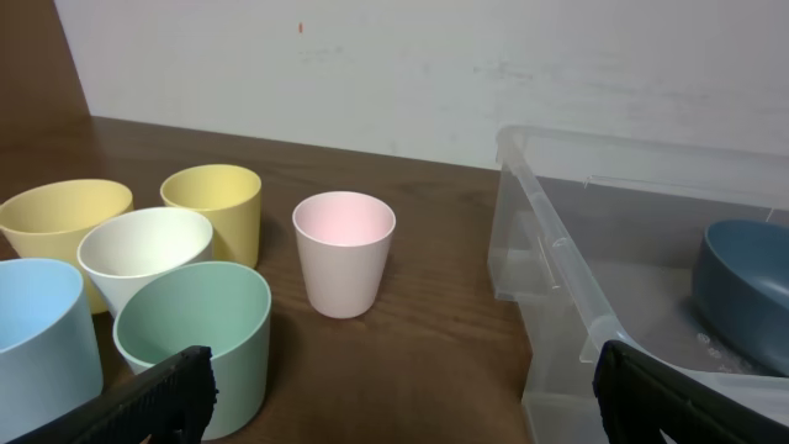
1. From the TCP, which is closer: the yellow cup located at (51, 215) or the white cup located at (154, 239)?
the white cup
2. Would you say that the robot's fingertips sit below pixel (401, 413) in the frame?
no
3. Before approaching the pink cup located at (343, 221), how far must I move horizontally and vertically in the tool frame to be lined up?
left: 0.046 m and down: 0.077 m
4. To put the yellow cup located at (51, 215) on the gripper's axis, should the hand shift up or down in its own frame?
down
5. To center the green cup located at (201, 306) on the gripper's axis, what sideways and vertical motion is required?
left: 0.124 m and down: 0.087 m
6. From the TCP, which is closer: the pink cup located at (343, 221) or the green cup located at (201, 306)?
the green cup
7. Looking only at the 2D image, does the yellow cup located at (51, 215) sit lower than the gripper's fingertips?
no
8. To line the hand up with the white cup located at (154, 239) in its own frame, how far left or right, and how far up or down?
left: 0.178 m and down: 0.067 m
